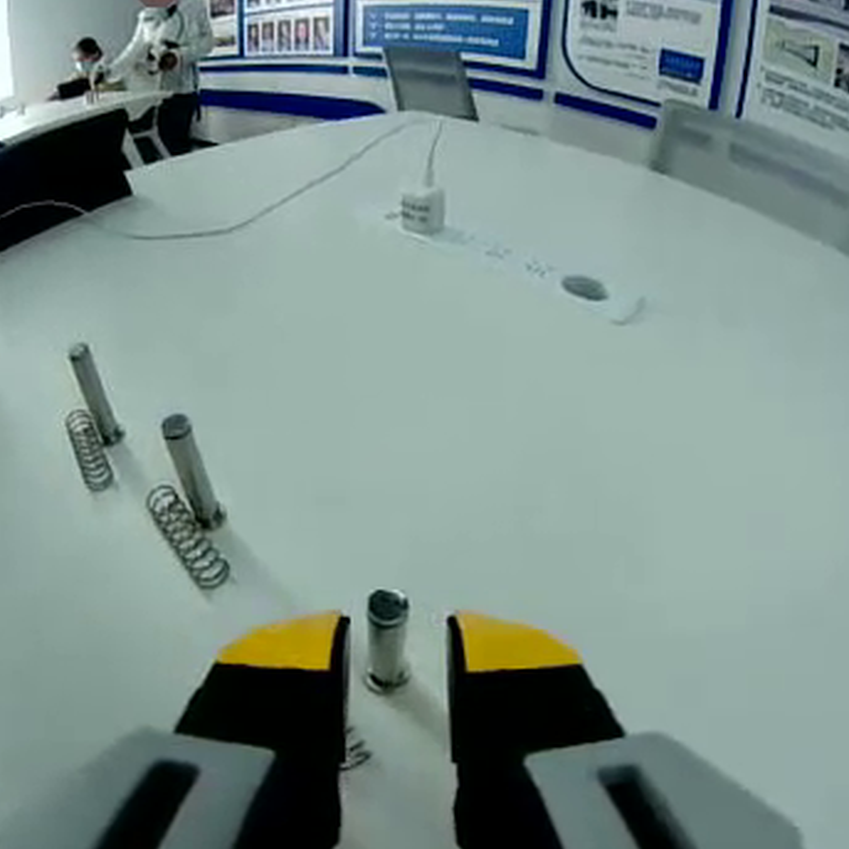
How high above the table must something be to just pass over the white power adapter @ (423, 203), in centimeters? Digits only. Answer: 4.2
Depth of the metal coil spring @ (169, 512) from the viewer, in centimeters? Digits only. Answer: 21.2
